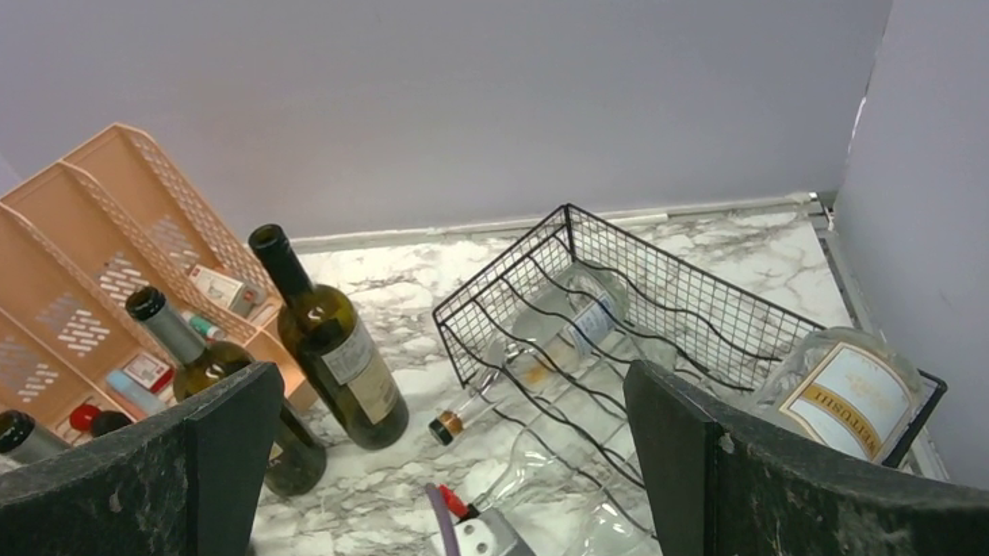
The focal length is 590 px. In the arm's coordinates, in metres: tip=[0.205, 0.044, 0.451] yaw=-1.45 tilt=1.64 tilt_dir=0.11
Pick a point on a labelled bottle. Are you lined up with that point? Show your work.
Labelled bottle: at (322, 332)
Where the gripper would land if lowered vertically: below the picture
Gap right in the picture ~ -0.185 m
Gap up in the picture ~ 0.250 m
Picture right, in the arm's axes = (cos(yaw), sin(yaw)) = (cos(-1.45), sin(-1.45)) = (0.121, -0.993)
Picture up, in the arm's axes = (-sin(yaw), cos(yaw)) = (0.993, 0.121)
Move = gap right * picture right + gap up * picture up = -0.185 * (0.121, -0.993) + 0.250 * (0.993, 0.121) = (0.226, 0.214) m
New position = tip + move = (0.205, 0.044) + (0.226, 0.214) = (0.431, 0.258) m
Length of the move = sqrt(0.226**2 + 0.214**2) = 0.311 m
Lined up (within 0.02 m)? 0.311 >= 0.02, so no
